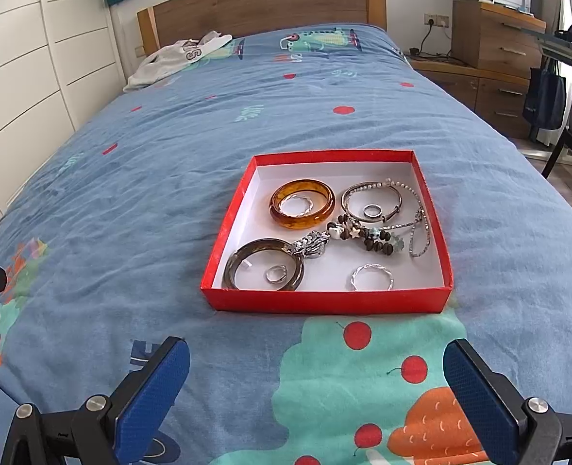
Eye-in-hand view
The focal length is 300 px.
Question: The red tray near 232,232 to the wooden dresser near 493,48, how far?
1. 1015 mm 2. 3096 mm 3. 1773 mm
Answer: 3.

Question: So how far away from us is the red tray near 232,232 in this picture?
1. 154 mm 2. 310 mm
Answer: 2.

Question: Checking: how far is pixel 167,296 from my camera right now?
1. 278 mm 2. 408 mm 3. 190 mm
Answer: 1.

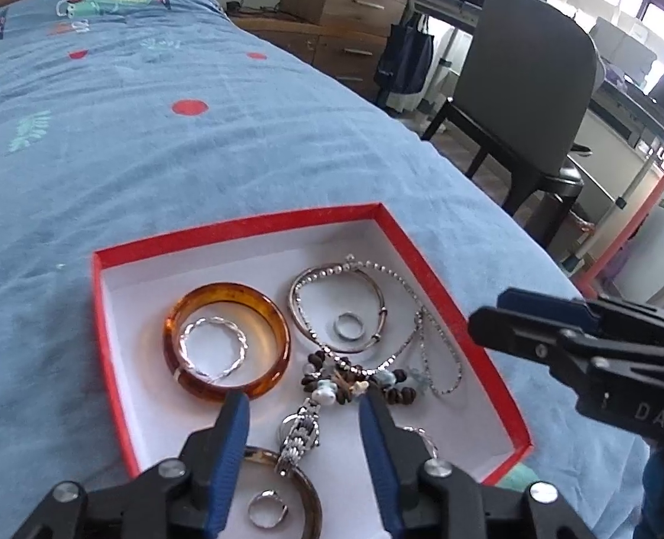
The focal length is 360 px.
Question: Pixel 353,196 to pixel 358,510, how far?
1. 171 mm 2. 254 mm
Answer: 2.

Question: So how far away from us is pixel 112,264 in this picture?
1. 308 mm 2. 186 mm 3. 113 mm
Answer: 2.

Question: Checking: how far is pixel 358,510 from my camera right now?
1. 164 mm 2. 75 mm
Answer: 1.

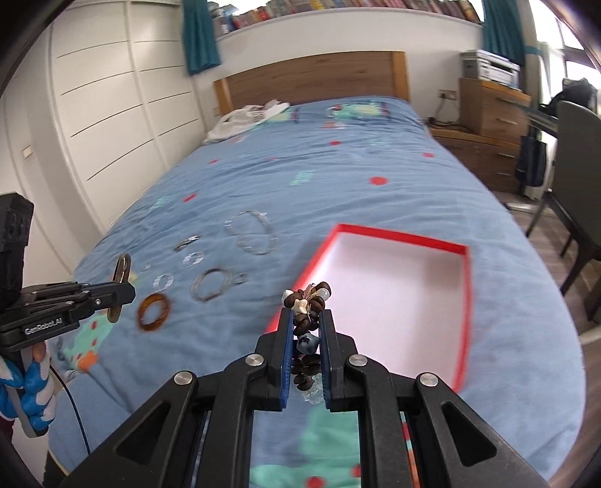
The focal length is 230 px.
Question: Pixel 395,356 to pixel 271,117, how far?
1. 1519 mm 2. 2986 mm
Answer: 1.

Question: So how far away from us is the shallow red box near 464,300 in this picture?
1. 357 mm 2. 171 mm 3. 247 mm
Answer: 3.

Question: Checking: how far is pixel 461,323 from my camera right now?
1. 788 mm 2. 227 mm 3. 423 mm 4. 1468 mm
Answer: 2.

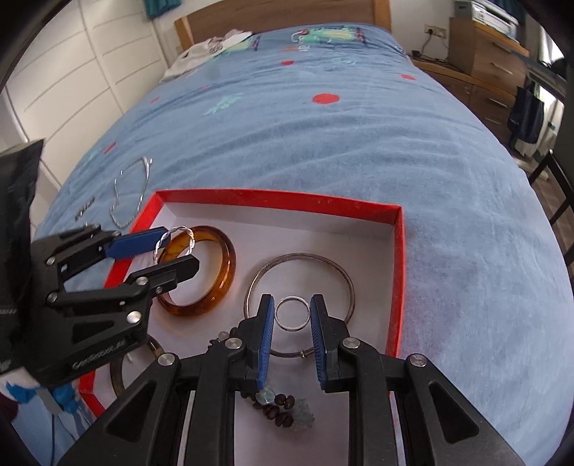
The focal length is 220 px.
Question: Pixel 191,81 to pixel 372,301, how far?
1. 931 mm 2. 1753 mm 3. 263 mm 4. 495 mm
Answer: 1.

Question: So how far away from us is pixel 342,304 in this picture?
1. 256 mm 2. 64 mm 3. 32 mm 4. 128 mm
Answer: 4.

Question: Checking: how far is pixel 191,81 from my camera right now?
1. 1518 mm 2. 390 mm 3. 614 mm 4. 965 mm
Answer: 3.

